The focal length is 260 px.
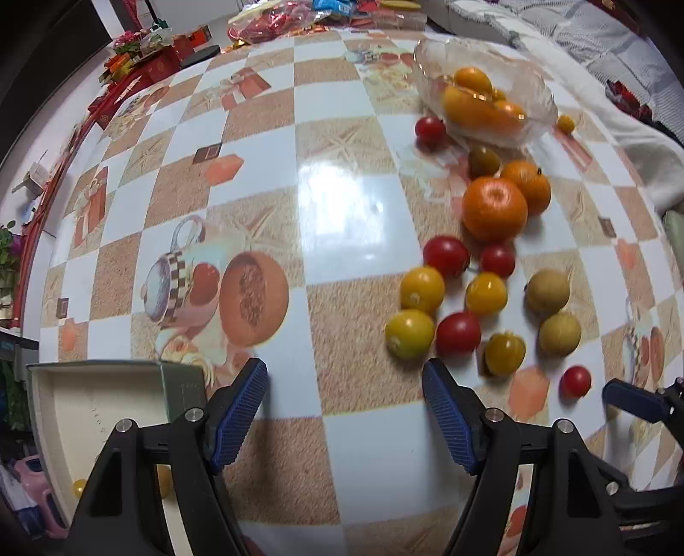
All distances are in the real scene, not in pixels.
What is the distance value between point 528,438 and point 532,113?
0.250m

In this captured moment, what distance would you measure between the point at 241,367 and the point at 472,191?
0.500ft

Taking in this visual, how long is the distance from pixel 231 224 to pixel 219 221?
10 millimetres

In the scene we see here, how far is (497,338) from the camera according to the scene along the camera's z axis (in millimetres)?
110

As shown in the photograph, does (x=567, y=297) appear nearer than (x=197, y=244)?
Yes

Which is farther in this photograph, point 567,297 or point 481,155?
point 481,155

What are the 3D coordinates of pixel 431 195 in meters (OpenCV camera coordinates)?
(0.053, -0.059, 0.148)

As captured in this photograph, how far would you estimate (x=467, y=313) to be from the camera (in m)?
0.113

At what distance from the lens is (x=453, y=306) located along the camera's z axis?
129mm

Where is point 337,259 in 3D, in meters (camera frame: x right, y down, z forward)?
(-0.004, -0.017, 0.139)

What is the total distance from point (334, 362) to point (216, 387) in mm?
66

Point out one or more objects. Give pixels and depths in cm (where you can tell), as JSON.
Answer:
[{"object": "cream tray", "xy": [96, 410]}, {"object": "sofa", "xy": [599, 46]}, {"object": "yellow tomato", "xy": [410, 334], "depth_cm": 10.8}]

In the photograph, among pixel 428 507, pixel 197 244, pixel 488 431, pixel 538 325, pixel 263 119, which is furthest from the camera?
pixel 263 119

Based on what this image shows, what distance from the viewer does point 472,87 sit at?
6.08 inches

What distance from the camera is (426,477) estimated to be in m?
0.105

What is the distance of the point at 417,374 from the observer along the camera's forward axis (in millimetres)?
121

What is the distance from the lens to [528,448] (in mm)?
57

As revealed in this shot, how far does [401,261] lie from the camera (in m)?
0.137
